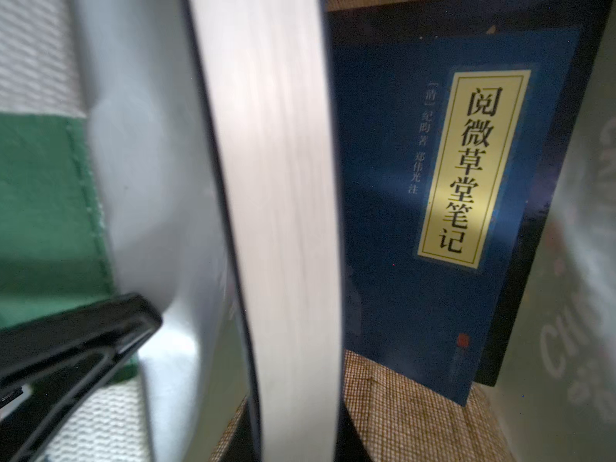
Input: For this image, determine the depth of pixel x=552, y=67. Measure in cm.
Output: 11.3
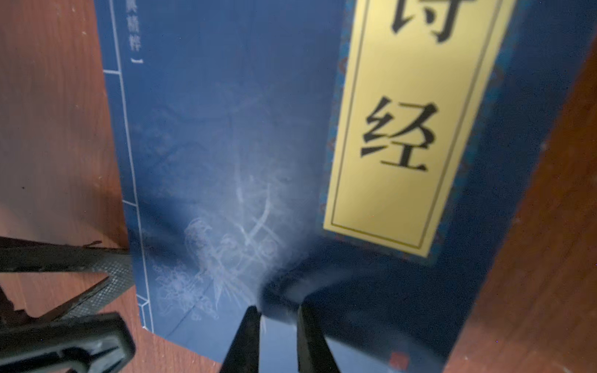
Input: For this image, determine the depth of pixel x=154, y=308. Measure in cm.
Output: 12.5
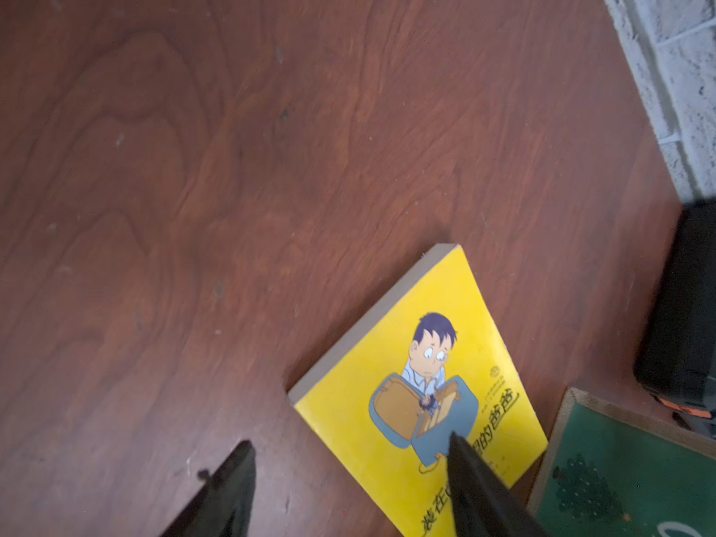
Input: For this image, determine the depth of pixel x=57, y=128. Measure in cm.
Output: 11.8
